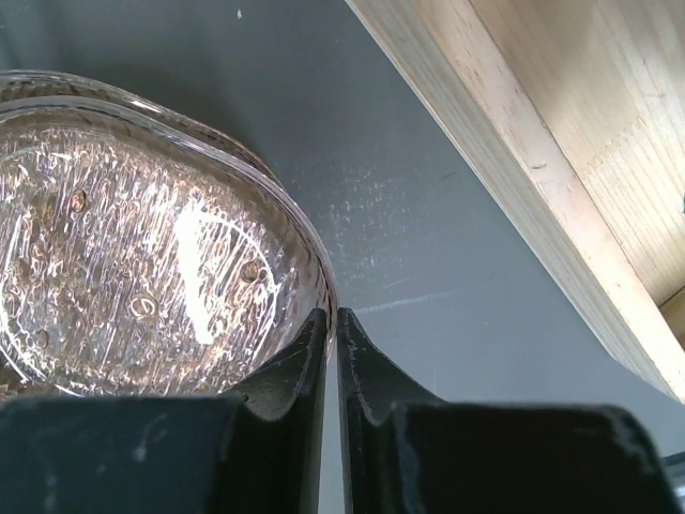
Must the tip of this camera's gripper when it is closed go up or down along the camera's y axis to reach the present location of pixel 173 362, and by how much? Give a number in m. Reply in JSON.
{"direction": "down", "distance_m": 0.023}

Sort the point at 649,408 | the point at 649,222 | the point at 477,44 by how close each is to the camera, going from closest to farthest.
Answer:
1. the point at 477,44
2. the point at 649,222
3. the point at 649,408

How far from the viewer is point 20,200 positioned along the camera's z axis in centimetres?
15.0

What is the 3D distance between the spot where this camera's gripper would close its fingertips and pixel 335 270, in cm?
6.9

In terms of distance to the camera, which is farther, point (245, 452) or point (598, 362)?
point (598, 362)

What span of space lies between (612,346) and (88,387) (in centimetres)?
28.3

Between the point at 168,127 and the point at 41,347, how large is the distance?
0.101 metres

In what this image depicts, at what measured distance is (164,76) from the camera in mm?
171

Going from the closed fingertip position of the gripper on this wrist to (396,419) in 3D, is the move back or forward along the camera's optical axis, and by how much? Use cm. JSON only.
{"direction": "back", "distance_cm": 11.6}

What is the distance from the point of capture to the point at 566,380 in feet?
0.911

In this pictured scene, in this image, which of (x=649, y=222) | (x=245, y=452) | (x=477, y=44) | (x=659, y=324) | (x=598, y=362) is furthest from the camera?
(x=598, y=362)

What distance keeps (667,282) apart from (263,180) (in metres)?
0.256

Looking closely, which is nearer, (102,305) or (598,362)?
(102,305)

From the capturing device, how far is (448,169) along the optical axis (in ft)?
0.689

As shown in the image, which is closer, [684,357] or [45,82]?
[45,82]

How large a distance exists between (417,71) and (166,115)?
4.00 inches

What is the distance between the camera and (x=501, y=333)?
0.253 meters

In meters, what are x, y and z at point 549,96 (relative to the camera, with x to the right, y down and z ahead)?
(0.101, -0.080, 0.203)

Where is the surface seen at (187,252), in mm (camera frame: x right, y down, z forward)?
(-61, -3, 165)

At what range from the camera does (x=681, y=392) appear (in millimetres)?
225

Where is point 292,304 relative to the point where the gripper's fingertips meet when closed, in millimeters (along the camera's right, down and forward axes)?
(-17, -2, 22)

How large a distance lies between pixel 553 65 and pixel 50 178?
8.73 inches

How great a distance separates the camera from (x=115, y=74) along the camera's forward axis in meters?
0.167

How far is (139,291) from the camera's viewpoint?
0.167 metres

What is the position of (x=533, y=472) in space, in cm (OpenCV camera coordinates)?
(1.4, 1.6, 3.0)

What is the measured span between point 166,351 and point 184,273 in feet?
0.115

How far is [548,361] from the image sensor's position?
26.9 centimetres
